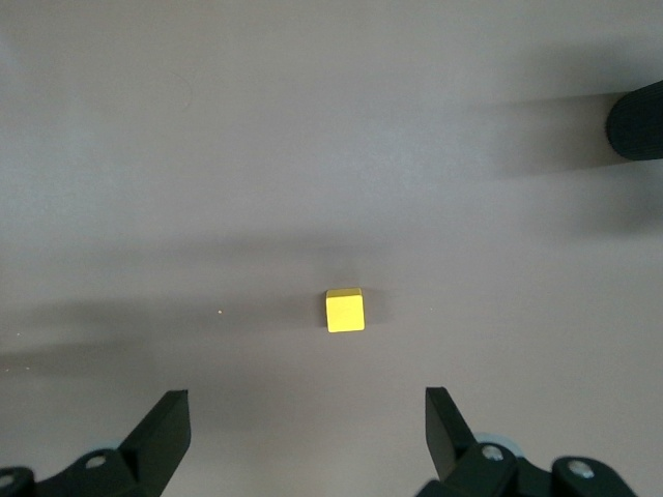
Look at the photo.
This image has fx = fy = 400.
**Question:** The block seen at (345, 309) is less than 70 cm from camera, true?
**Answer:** yes

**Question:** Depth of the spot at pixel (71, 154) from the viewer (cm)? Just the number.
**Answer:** 56.7

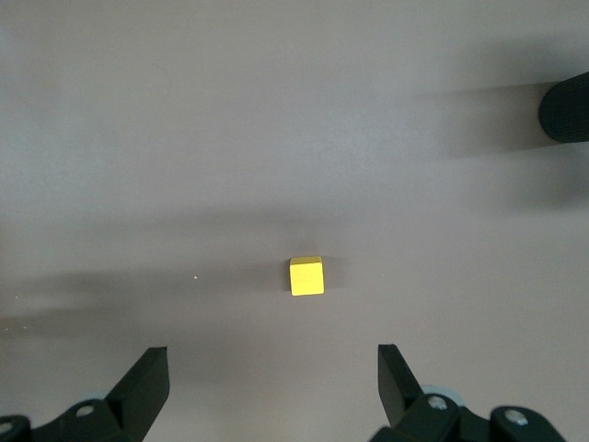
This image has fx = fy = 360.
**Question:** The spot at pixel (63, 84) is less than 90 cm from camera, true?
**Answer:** yes

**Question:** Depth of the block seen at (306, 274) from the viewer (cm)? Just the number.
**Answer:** 54.6

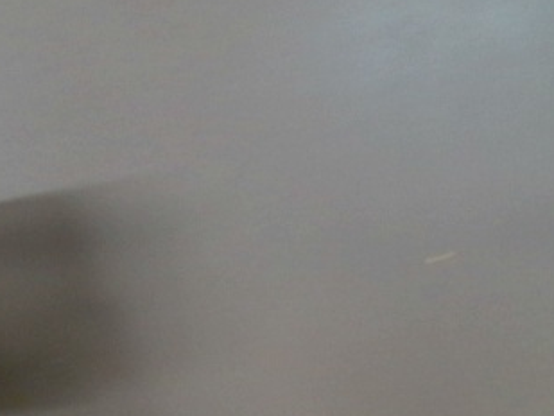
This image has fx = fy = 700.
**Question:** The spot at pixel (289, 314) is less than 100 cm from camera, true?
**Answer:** yes

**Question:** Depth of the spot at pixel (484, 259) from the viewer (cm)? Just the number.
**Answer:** 54.8

